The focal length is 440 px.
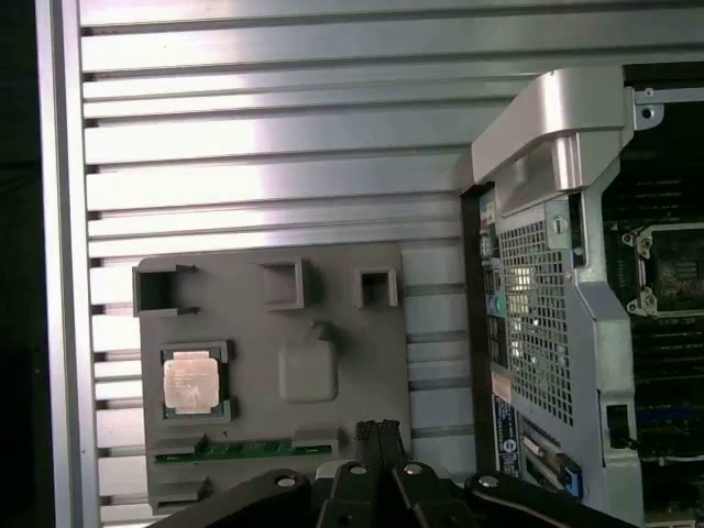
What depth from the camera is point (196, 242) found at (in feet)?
1.202

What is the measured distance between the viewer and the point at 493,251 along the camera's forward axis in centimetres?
32.8

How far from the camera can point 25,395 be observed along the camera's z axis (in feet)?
3.794

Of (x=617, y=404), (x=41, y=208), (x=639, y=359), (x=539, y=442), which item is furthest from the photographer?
(x=41, y=208)

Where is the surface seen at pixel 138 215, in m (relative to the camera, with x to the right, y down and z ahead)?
(-0.181, -0.047, 0.368)

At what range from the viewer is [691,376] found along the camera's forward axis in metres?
0.349

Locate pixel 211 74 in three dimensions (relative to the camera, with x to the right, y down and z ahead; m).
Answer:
(-0.118, -0.167, 0.369)

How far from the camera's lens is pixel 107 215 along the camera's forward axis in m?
0.369

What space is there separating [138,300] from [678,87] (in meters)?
0.349

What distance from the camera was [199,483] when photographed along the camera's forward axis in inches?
13.70

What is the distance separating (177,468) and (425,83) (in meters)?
0.382

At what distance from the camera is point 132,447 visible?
36.0cm

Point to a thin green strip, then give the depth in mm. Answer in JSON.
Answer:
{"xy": [254, 448], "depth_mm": 342}

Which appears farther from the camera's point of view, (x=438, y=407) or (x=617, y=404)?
(x=438, y=407)

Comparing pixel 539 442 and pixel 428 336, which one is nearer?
pixel 539 442

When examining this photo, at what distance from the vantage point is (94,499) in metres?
0.358

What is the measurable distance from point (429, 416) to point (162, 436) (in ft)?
0.722

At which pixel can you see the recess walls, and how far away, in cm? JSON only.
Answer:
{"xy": [228, 351], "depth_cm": 35.0}

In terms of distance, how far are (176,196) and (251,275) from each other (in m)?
0.094
